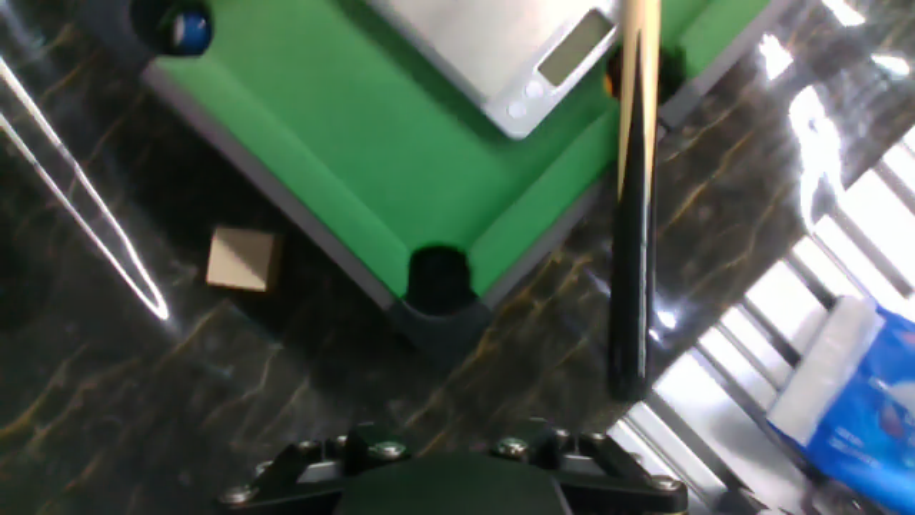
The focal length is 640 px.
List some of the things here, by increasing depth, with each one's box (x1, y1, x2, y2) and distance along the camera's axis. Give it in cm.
- wooden pool cue: [608, 0, 661, 402]; 29.1 cm
- silver digital scale: [367, 0, 619, 139]; 30.8 cm
- blue billiard ball: [172, 11, 213, 56]; 31.6 cm
- green mini pool table: [81, 0, 788, 365]; 31.9 cm
- wooden cube: [206, 227, 280, 292]; 34.0 cm
- blue plastic package: [769, 299, 915, 515]; 35.2 cm

